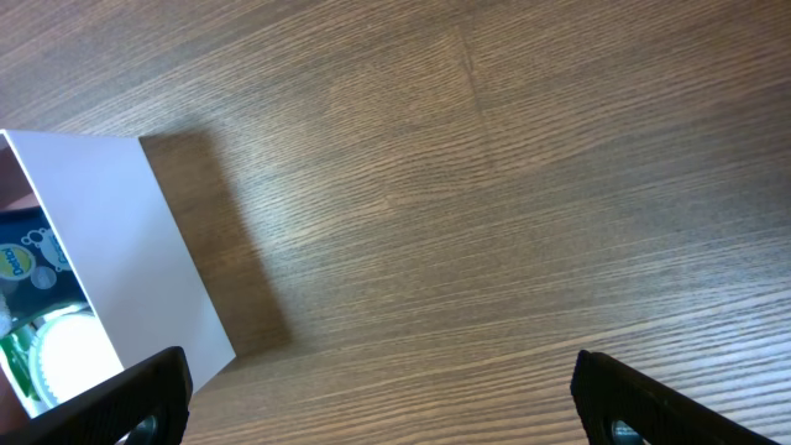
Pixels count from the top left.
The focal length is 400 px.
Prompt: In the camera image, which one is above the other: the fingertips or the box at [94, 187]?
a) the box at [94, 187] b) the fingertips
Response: a)

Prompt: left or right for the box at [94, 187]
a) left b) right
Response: a)

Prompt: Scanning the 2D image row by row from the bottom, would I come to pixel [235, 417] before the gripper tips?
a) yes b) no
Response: a)

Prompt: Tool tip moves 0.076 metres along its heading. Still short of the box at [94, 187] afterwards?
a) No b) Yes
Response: b)

